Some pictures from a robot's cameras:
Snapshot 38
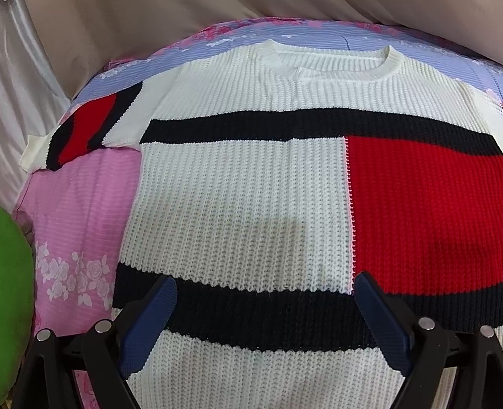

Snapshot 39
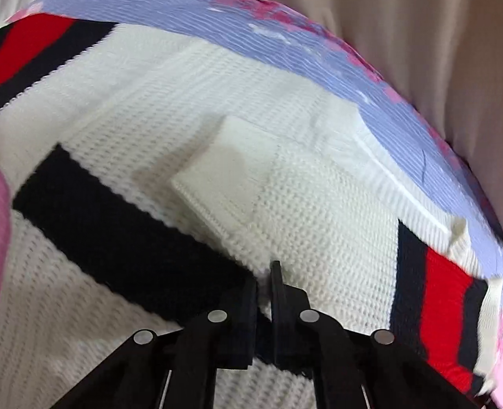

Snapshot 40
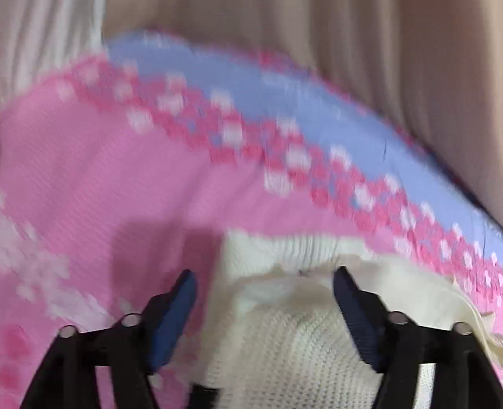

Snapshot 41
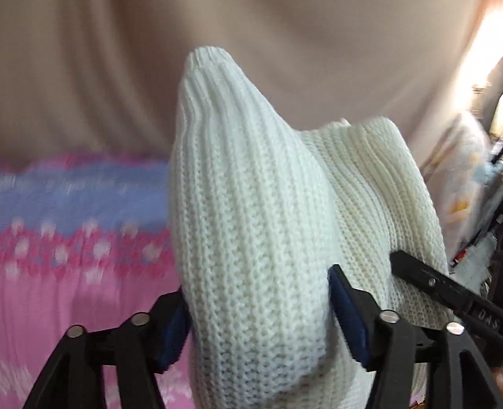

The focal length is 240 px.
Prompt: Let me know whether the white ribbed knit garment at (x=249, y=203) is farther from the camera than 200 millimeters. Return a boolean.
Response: False

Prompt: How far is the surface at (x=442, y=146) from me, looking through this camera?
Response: 645 millimeters.

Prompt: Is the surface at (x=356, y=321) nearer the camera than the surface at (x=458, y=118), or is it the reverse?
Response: The surface at (x=356, y=321).

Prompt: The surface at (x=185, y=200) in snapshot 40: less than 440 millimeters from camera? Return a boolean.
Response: True

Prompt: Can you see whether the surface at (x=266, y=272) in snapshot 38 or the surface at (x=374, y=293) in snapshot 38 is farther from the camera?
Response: The surface at (x=266, y=272) in snapshot 38.

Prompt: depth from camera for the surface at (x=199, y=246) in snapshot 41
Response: 92 millimeters.

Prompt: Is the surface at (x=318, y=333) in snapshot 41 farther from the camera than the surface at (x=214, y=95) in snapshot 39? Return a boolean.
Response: False

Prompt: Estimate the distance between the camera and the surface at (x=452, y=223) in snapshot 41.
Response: 598 millimeters.

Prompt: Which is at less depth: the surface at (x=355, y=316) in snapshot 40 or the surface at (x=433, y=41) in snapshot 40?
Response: The surface at (x=355, y=316) in snapshot 40.

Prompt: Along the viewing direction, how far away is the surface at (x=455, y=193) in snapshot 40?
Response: 425 millimeters.

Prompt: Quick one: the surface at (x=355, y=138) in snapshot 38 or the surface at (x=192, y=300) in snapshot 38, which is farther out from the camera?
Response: The surface at (x=355, y=138) in snapshot 38.

